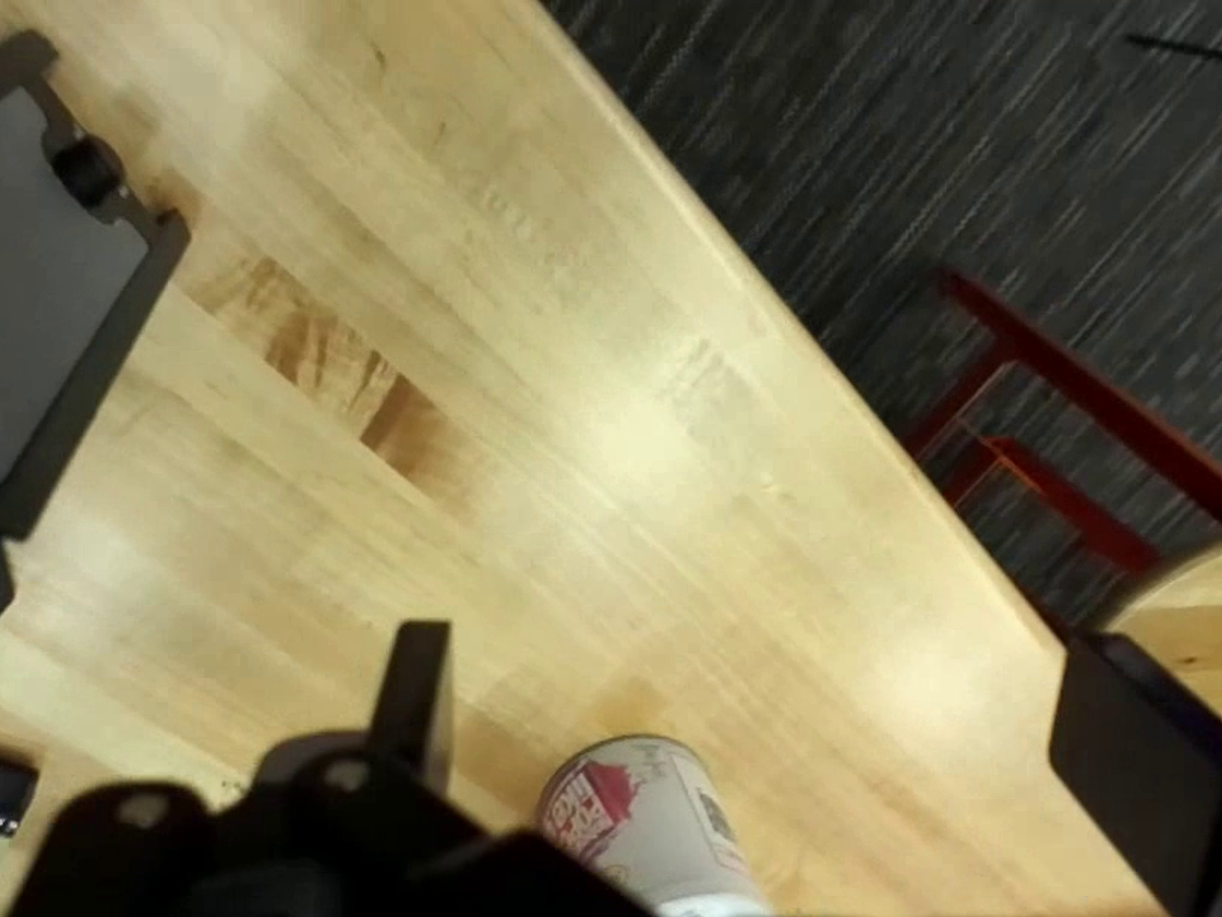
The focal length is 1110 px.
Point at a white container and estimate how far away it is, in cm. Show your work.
Pixel: (625, 811)
Edges: (570, 759), (763, 896)
Span in pixels = sqrt((763 - 570)**2 + (896 - 759)**2) = 237 px
Real span ~ 9.2 cm
Distance from the camera = focal length * real span / span in pixels = 1110 * 9.2 / 237 = 43.1 cm
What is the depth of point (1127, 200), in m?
1.516
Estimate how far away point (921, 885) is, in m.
0.525
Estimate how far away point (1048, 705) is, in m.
0.483
